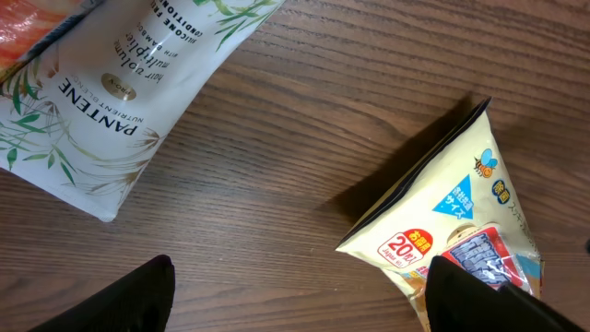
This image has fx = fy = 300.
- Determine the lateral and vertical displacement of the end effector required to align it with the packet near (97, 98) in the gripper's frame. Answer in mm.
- Left 76 millimeters and up 46 millimeters
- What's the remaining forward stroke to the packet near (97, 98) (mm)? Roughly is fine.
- Around 43 millimeters
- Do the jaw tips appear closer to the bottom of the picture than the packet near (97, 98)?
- Yes
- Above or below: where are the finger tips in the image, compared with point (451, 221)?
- Below
